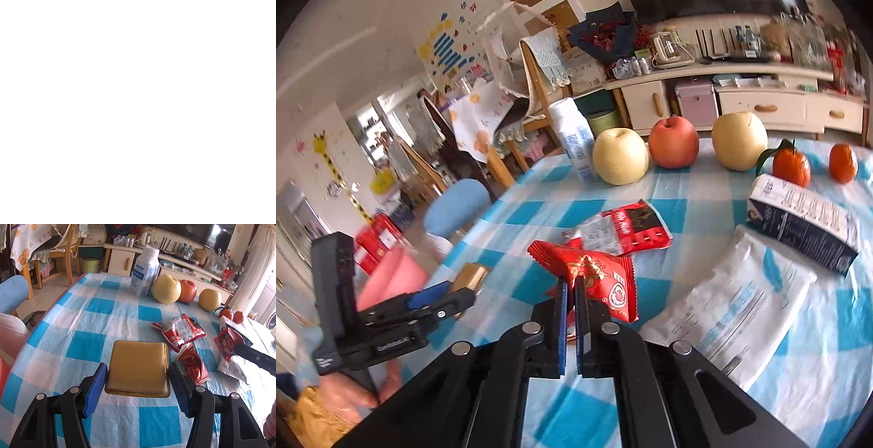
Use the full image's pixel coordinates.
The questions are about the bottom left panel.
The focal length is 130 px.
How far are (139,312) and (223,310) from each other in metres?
0.30

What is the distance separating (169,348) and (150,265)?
195mm

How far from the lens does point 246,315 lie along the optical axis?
4.484 feet

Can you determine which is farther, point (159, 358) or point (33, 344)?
point (33, 344)

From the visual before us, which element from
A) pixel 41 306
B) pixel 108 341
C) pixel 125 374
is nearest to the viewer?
pixel 125 374

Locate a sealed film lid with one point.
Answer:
(138, 365)

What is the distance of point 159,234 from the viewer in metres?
1.12

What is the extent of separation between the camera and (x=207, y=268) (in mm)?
1246

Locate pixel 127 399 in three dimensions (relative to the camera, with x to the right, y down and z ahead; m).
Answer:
(-0.013, 0.081, 0.144)

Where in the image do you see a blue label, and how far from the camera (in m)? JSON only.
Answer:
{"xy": [138, 274], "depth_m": 0.286}

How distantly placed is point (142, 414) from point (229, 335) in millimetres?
156

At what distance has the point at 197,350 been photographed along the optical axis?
9.22 inches

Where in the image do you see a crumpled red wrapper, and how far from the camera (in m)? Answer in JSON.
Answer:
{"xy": [194, 365], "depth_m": 0.176}

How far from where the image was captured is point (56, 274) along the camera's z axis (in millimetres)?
1257

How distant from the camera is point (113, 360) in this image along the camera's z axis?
0.12 meters

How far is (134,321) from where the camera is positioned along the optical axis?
250mm

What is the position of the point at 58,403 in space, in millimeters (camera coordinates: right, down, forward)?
(-53, 45, 62)

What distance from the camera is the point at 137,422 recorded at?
0.412 feet

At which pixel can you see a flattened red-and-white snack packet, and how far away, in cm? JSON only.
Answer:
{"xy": [179, 331], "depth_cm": 23.3}

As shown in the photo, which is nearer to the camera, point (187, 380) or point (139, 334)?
point (187, 380)

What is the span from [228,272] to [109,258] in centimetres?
150.3
